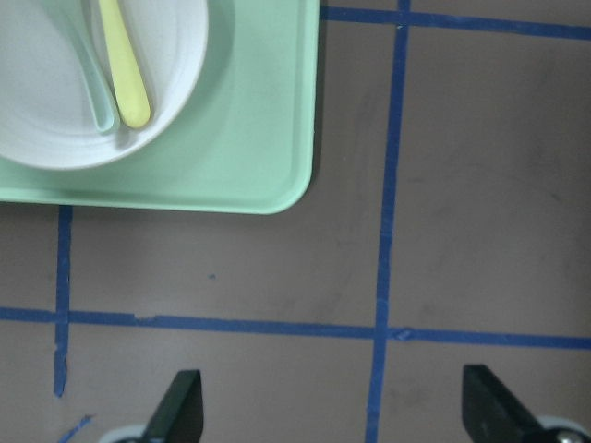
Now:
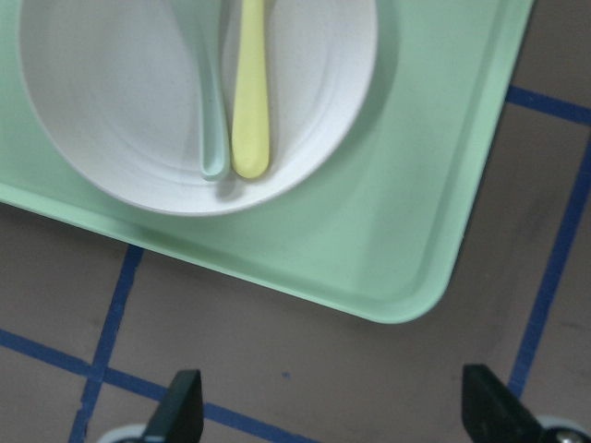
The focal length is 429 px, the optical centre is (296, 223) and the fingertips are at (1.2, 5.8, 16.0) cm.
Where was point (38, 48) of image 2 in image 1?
out of view
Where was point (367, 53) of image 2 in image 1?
[202, 6]
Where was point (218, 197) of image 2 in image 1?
[118, 147]
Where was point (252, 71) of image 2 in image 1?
[118, 41]
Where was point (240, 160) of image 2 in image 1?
[126, 113]
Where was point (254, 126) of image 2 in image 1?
[130, 84]
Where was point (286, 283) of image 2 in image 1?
[192, 203]
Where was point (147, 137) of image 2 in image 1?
[49, 116]
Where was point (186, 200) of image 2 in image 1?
[93, 156]
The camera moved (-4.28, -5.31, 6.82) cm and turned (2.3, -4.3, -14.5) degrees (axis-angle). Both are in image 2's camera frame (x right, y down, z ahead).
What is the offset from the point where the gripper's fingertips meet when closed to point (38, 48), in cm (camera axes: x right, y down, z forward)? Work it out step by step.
Same point in image 1: out of view, so can't triangulate
Depth ≈ 23.9 cm
Right of the camera = (x - centre x) × depth / focal length = (38 - 296) × 23.9 / 429 = -14.4 cm
Down from the camera = (y - centre y) × depth / focal length = (48 - 223) × 23.9 / 429 = -9.7 cm
Offset = (right, down, depth) - fingertips = (-14.4, -9.7, 23.9) - (1.2, 5.8, 16.0) = (-15.6, -15.5, 7.9) cm
Between the fingers? no
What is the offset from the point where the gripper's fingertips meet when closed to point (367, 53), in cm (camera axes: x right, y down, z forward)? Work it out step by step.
Same point in image 1: (202, 6)
Lens distortion: small
Corrected for the turn = (202, 6) rotated by (-2.3, 4.3, 14.5) degrees = (290, 17)
Parallax in x = 290 - 367 = -77 px
Pixels from centre = 290 - 296 = -6 px
Depth = (focal length × move right - pixels from centre × move ahead) / parallax = (429 × (-4.28) - (-6) × 6.82) / (-77) = (-1836.12 - (-40.92)) / (-77) = -1795.2 / (-77) = 23.3 cm
Right of the camera = (x - centre x) × depth / focal length = (367 - 296) × 23.3 / 429 = 3.9 cm
Down from the camera = (y - centre y) × depth / focal length = (53 - 223) × 23.3 / 429 = -9.2 cm
Offset = (right, down, depth) - fingertips = (3.9, -9.2, 23.3) - (1.2, 5.8, 16.0) = (2.7, -15.0, 7.3) cm
Between the fingers? no
